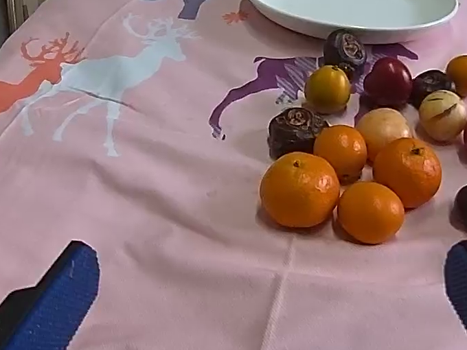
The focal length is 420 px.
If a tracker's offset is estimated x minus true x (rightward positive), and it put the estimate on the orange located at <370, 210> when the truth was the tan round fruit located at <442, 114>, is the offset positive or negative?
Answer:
negative
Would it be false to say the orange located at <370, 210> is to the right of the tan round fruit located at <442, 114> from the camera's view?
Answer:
yes
